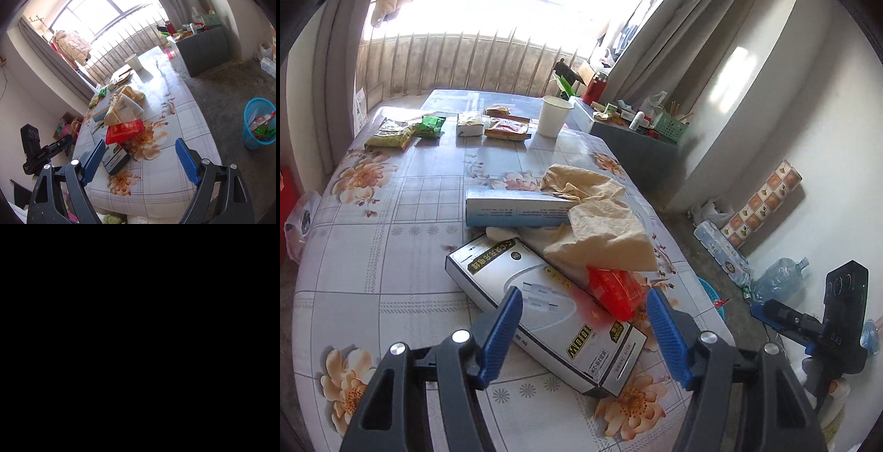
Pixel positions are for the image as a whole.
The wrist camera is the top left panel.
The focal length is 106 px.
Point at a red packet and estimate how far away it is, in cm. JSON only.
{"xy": [125, 130], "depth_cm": 25.6}
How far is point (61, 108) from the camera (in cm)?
117.2
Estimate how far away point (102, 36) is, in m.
1.656
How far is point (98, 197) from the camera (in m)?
0.214
